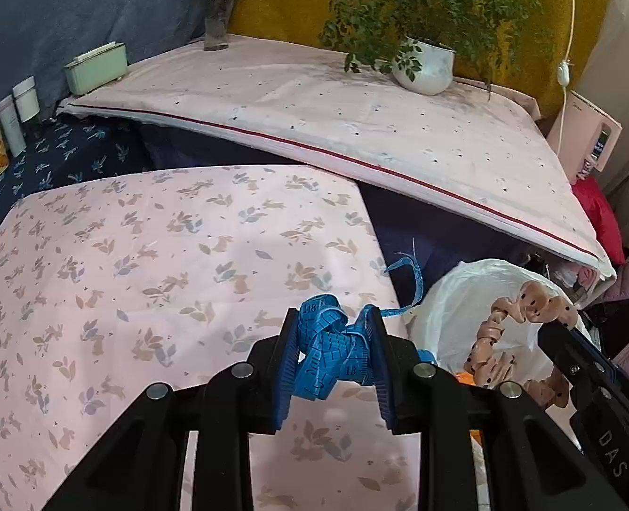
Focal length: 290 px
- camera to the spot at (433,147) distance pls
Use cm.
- Depth: 41.7 cm.
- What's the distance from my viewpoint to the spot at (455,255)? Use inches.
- Somewhere near 24.4 in.
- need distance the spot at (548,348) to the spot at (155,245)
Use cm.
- 36.0 cm
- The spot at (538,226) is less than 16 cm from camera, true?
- no
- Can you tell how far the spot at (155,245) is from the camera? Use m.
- I'd say 0.294 m.
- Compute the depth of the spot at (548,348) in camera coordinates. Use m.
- Estimated at 0.111 m.
